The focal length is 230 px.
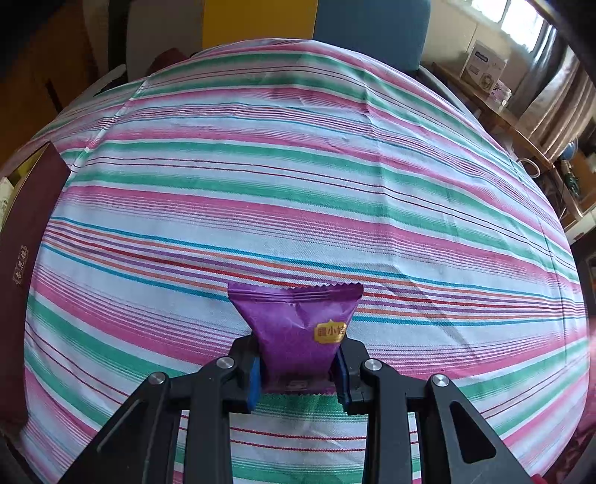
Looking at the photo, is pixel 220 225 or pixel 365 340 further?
pixel 220 225

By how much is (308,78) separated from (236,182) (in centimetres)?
18.5

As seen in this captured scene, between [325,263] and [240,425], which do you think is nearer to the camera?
[240,425]

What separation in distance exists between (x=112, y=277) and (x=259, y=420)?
12.9 cm

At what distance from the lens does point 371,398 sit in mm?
66

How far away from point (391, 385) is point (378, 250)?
100 millimetres

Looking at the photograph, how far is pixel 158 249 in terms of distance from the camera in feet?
0.43

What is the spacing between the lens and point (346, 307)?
0.09 meters

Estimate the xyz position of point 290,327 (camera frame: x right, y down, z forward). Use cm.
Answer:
(-0.2, 2.7, 8.8)

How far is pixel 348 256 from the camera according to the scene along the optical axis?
5.71 inches

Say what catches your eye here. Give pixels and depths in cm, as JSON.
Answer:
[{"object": "striped cloth", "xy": [298, 167], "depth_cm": 17.5}, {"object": "small purple snack packet", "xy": [298, 328], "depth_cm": 8.8}]

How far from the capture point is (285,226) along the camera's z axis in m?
0.15

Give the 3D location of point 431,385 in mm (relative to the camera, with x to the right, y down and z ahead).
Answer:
(49, 45, 63)

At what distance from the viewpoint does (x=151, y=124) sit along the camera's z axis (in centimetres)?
19.0

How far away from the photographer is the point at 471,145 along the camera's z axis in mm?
246

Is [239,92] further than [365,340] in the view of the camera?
Yes

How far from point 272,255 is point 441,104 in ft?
1.21

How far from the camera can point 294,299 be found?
0.10 meters
